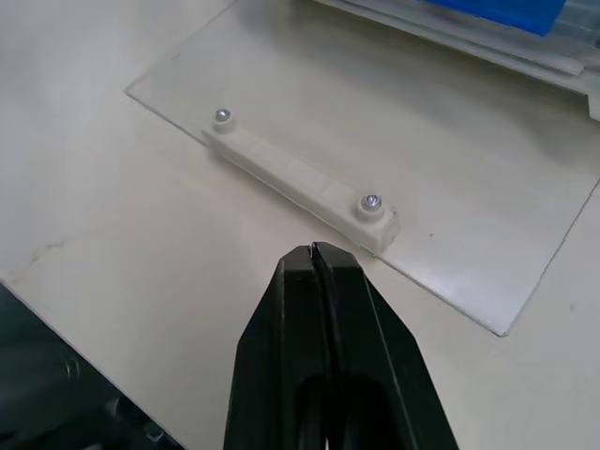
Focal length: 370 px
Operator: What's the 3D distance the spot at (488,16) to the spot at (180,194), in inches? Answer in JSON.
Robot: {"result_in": 7.4}
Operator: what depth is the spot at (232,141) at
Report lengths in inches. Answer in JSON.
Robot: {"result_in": 8.3}
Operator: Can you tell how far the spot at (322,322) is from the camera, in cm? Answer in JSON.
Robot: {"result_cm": 6.5}
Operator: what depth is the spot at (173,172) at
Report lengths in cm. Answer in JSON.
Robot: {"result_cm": 23.1}
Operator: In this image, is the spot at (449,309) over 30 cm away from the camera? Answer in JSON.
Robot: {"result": false}
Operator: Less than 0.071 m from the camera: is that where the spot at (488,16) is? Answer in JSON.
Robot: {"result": false}
